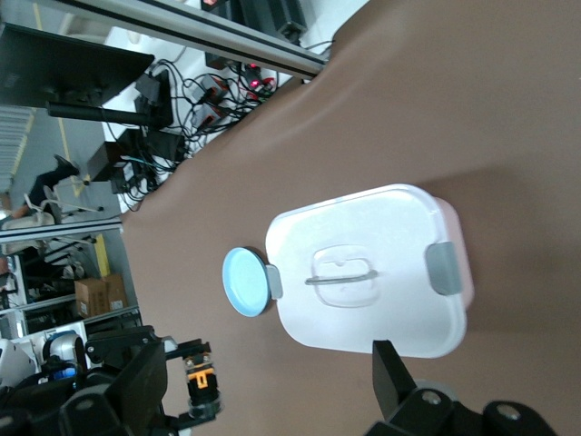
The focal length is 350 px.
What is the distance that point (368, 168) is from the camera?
26.12 inches

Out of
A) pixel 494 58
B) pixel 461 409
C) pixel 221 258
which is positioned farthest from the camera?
pixel 221 258

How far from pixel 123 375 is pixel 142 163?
47.84 inches

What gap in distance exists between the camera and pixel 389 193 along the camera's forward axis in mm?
470

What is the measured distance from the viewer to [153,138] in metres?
1.17

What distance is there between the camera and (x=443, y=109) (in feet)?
1.84

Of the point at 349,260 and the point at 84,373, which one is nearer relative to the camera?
the point at 84,373

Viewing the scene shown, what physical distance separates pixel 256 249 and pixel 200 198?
0.917ft

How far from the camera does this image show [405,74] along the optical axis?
0.60 m

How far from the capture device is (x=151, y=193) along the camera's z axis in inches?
50.21

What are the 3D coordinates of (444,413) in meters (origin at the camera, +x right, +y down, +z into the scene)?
(0.042, 0.054, 0.096)

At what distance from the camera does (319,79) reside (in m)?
0.72

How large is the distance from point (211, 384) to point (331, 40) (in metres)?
0.65

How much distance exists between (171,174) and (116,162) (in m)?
0.25

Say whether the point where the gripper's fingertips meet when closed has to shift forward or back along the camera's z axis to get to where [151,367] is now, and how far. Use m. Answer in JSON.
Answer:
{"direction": "back", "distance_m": 0.031}

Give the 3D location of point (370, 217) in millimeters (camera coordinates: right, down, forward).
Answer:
(110, -3, 493)

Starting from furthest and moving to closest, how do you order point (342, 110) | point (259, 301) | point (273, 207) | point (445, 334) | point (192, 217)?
point (192, 217)
point (259, 301)
point (273, 207)
point (342, 110)
point (445, 334)

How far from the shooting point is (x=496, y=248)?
52.9 cm

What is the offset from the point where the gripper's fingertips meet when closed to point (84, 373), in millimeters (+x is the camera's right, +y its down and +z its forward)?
(-191, 91, 175)

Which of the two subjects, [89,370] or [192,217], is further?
[192,217]

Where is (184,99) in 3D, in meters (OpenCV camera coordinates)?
(-0.328, -0.365, 1.065)

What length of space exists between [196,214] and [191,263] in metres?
0.17

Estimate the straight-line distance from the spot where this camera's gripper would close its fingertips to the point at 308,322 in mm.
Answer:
456

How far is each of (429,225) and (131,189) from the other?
120.7 cm

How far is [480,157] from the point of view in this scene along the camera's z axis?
0.53 m

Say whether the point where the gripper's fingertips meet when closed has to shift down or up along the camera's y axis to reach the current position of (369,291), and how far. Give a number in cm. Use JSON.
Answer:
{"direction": "down", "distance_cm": 4.4}
